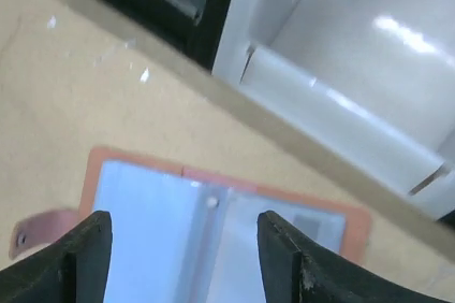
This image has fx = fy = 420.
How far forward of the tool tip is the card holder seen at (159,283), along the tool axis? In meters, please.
Around 0.020 meters

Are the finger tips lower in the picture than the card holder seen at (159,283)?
No

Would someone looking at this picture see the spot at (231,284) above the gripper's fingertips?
No

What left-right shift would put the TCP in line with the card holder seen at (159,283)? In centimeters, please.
1.5 centimeters to the left

